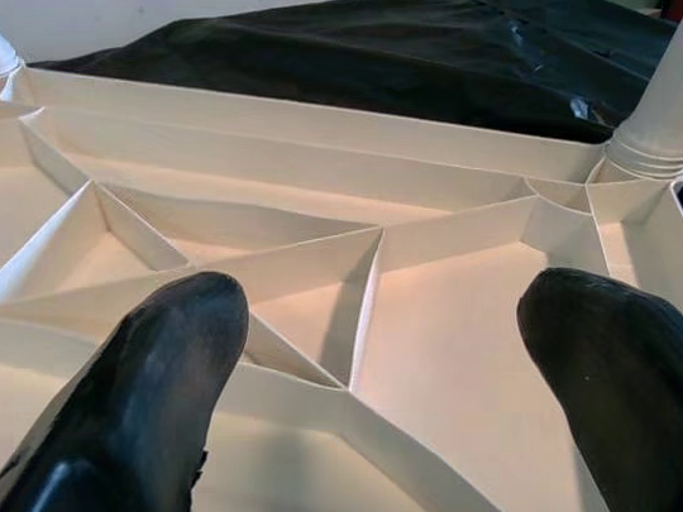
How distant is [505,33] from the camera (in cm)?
58.8

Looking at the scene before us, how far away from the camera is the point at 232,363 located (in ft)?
0.320

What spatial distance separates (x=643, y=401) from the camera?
0.220 ft

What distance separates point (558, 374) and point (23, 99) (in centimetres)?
38.2

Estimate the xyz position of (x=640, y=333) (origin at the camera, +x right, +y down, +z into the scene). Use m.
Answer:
(0.042, 0.011, 0.070)

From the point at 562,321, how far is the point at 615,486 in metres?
0.026

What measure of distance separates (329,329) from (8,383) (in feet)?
0.392

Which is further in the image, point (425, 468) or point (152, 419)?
point (425, 468)

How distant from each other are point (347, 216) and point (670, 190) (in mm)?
176

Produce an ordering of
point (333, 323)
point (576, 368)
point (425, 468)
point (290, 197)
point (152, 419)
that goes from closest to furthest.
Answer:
point (152, 419), point (576, 368), point (425, 468), point (333, 323), point (290, 197)

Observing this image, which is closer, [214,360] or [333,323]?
[214,360]

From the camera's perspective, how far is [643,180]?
27.9 cm

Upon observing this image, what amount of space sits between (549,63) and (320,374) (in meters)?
0.469

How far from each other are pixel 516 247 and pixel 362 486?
0.508 ft

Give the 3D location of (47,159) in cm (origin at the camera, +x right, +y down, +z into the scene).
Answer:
(-16.7, -5.5, 29.1)

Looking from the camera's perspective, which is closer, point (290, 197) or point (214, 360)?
point (214, 360)

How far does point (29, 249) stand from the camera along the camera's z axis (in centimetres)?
21.6

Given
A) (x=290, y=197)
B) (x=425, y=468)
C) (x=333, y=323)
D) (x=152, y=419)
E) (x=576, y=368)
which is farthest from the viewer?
(x=290, y=197)

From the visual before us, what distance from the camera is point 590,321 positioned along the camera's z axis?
79mm

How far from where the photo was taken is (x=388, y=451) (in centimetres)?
16.2

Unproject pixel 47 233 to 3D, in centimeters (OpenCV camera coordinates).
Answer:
(-13.0, -1.0, 22.6)

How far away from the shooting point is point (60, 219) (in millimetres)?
234

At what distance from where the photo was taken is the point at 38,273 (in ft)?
0.725
